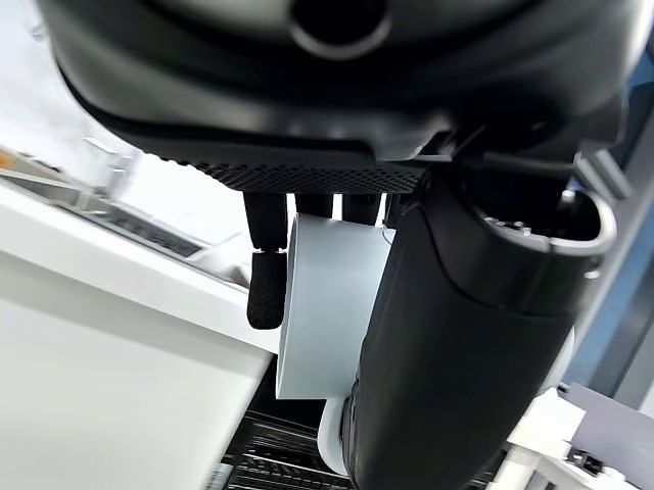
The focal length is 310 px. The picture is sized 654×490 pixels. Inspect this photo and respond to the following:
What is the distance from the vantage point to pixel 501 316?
6.5cm

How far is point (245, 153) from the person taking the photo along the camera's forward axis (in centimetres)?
6.6

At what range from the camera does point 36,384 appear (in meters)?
0.327

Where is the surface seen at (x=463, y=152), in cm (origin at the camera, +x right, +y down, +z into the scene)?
(2.4, -2.0, 6.1)

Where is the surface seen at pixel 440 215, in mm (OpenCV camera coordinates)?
(22, -9, 68)

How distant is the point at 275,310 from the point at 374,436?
7.2 centimetres

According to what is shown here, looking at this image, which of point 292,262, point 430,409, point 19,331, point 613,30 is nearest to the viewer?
point 613,30

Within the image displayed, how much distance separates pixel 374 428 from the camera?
0.092m

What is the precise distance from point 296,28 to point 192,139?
3.1cm

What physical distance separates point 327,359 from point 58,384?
14.91 inches

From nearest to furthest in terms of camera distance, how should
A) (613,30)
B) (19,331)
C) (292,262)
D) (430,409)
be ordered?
(613,30) < (430,409) < (292,262) < (19,331)

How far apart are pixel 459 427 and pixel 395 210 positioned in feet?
0.267

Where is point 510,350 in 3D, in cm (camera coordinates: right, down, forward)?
(3.7, 2.1, 6.8)

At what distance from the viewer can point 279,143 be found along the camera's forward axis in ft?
0.201

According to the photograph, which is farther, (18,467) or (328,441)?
(18,467)

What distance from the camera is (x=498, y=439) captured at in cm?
8.0

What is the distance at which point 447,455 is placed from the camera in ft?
0.280

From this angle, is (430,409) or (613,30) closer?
(613,30)

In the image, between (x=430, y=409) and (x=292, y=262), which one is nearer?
(x=430, y=409)

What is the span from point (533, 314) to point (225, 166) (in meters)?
0.078

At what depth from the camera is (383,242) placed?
13.6 centimetres

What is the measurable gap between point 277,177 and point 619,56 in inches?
2.86

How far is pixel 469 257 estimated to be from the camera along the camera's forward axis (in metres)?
0.064
